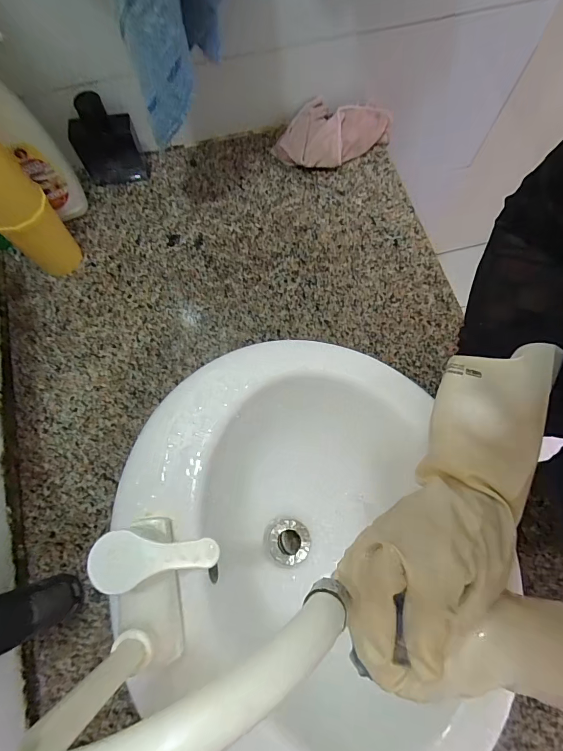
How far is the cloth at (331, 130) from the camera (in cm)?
59.8
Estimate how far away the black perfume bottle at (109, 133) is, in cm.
54.0
